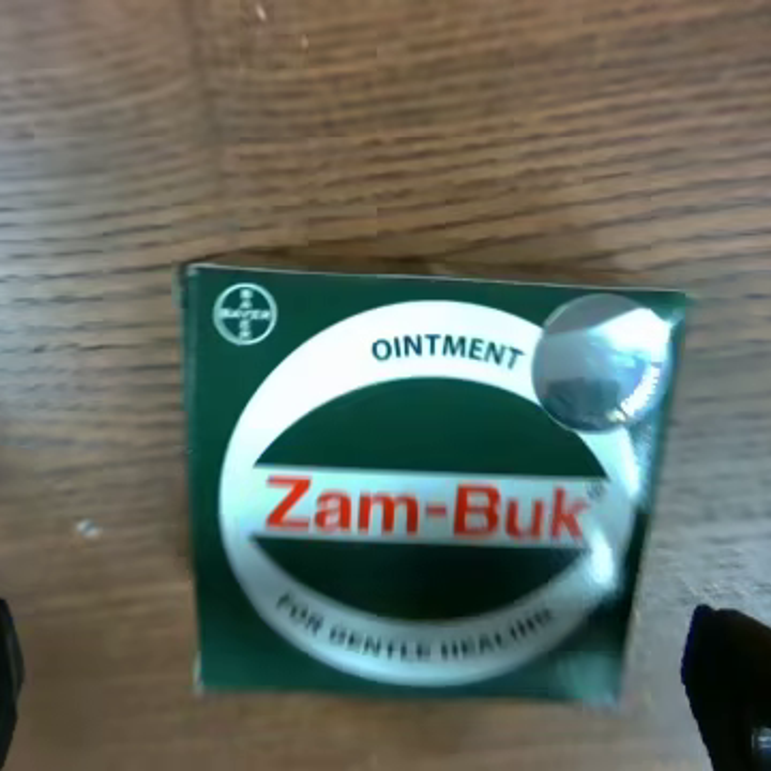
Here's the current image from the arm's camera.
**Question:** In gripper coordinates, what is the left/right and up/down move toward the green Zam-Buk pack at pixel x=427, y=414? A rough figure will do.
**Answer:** 7 mm right, 30 mm up

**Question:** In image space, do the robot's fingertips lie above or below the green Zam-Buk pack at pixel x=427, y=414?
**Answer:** below

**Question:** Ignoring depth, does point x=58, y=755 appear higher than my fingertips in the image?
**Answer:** no

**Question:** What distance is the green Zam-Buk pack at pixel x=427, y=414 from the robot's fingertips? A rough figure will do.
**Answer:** roughly 32 mm

